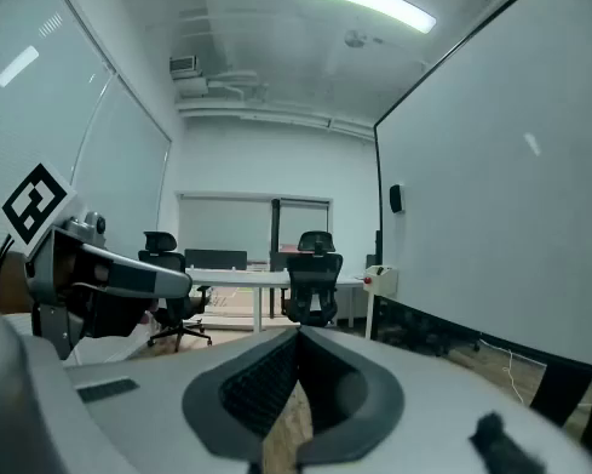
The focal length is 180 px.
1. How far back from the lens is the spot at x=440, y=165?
0.487 metres
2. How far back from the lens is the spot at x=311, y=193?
2.479 metres
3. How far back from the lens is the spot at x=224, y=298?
2.766 metres
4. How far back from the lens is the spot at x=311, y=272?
1.631 metres
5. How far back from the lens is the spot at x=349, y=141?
2.605 metres
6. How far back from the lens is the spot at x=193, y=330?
1.824 metres
